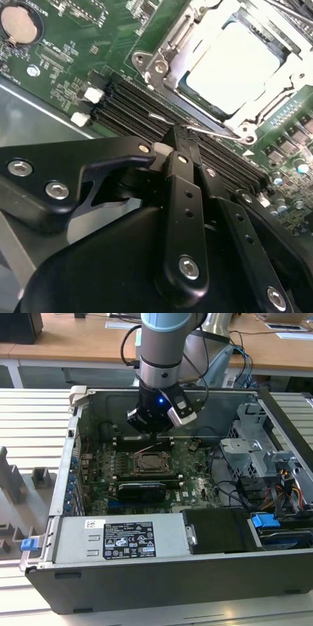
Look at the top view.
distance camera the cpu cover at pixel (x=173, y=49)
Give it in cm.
~14.6 centimetres.
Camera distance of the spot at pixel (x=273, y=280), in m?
~0.070 metres.
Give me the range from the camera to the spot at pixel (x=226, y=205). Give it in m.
~0.096 metres.
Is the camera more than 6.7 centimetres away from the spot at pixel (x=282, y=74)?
Yes.
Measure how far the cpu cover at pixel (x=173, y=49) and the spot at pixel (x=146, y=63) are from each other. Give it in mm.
~20 millimetres.
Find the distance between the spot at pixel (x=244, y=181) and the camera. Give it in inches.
~8.0 inches.
